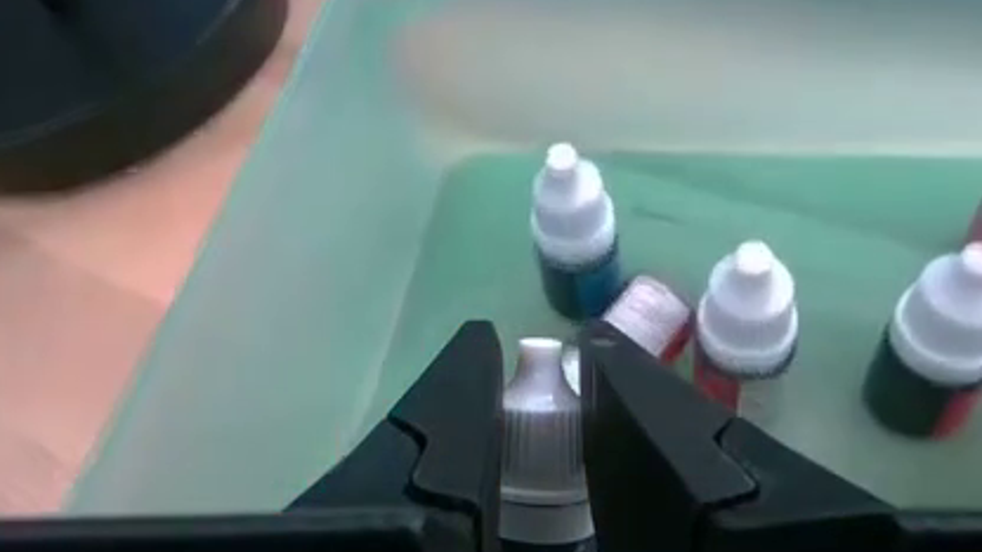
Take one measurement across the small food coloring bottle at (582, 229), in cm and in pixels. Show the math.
Actual size: about 1.7 cm
Endpoints: (534, 236), (614, 226)
Apparent size = sqrt((614 - 534)^2 + (236 - 226)^2) = 81 px
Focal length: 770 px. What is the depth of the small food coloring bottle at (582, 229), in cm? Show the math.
Depth = focal length * actual size / apparent size = 770 * 1.7 / 81 = 16.2 cm
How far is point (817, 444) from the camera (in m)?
0.158
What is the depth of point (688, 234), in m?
0.196
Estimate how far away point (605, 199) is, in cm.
16.4
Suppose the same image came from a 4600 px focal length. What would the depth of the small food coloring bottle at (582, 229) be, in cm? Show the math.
Depth = focal length * actual size / apparent size = 4600 * 1.7 / 81 = 96.5 cm
